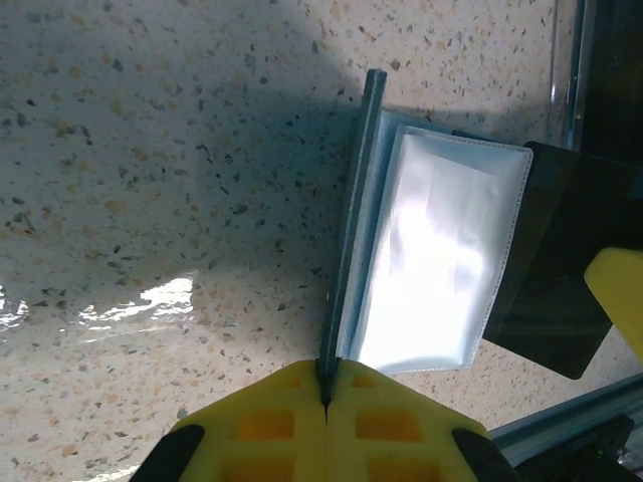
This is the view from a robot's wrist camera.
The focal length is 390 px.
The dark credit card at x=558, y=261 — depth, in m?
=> About 0.151 m.
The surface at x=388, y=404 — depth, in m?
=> About 0.070 m.
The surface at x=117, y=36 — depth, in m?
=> About 0.090 m.
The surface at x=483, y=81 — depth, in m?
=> About 0.153 m.
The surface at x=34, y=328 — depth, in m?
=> About 0.101 m.
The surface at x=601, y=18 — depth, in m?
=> About 0.169 m.
